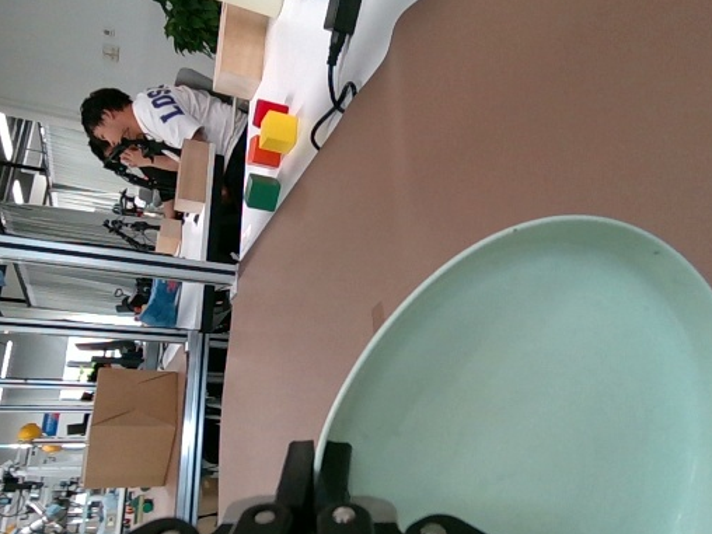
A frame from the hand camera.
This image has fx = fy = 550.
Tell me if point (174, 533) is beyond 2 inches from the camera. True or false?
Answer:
True
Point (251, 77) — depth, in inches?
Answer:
Roughly 49.4 inches
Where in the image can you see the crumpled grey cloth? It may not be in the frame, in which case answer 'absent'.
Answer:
absent
